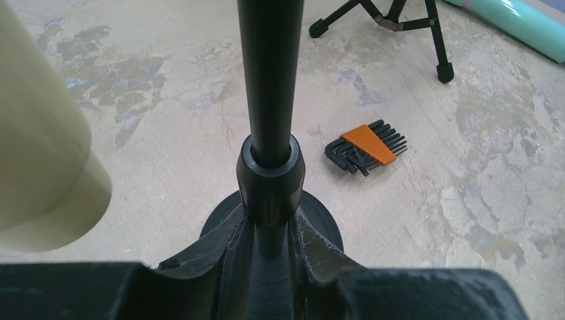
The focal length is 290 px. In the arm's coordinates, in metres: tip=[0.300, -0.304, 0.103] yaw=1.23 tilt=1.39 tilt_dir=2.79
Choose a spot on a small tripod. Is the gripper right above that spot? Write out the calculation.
Small tripod: pixel (387, 21)
Spot straight below the gripper: (270, 252)
Gap right in the picture ≈ 0.129 m
Gap up in the picture ≈ 0.260 m
Picture right, in the arm's axes = (cos(yaw), sin(yaw)) = (cos(1.23), sin(1.23)) = (0.334, 0.942)
Picture up, in the arm's axes = (-sin(yaw), cos(yaw)) = (-0.942, 0.334)
Move = gap right * picture right + gap up * picture up = 0.129 * (0.334, 0.942) + 0.260 * (-0.942, 0.334) = (-0.202, 0.208) m
Goal = tip + move = (0.300, -0.304) + (-0.202, 0.208) = (0.098, -0.096) m
Length of the move = sqrt((-0.202)^2 + 0.208^2) = 0.290 m
Lined up (within 0.02 m)? 0.290 >= 0.02, so no
